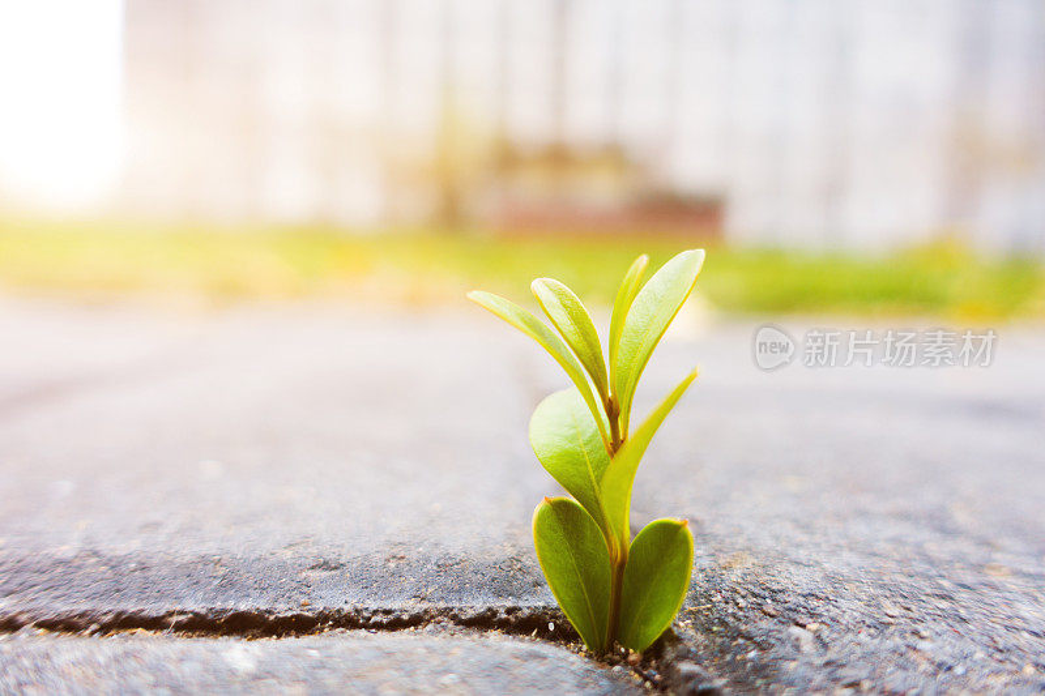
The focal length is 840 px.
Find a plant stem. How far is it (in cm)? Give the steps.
Position in the image: (617, 594)
Edges: (610, 649), (623, 547)
Size in pixels = √((623 - 610)² + (649 - 547)²) = 103 px
True size ≈ 1.6 cm
Depth = focal length · true size / size in pixels = 840 · 1.6 / 103 = 13.0 cm
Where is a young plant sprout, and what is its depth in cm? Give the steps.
Position in the image: (605, 457)
Edges: (609, 645), (628, 269)
Size in pixels = √((628 - 609)² + (645 - 269)²) = 376 px
True size ≈ 5.9 cm
Depth = focal length · true size / size in pixels = 840 · 5.9 / 376 = 13.2 cm
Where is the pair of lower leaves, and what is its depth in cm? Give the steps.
Position in the image: (594, 575)
Edges: (533, 532), (678, 609)
Size in pixels = √((678 - 533)² + (609 - 532)²) = 164 px
True size ≈ 2.6 cm
Depth = focal length · true size / size in pixels = 840 · 2.6 / 164 = 13.3 cm
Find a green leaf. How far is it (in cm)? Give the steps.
Position in the image: (651, 324)
Edges: (621, 432), (686, 251)
Size in pixels = √((686 - 621)² + (432 - 251)²) = 192 px
True size ≈ 2.9 cm
Depth = focal length · true size / size in pixels = 840 · 2.9 / 192 = 12.7 cm
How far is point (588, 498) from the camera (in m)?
0.132
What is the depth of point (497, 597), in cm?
15.4
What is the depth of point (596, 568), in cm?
13.7
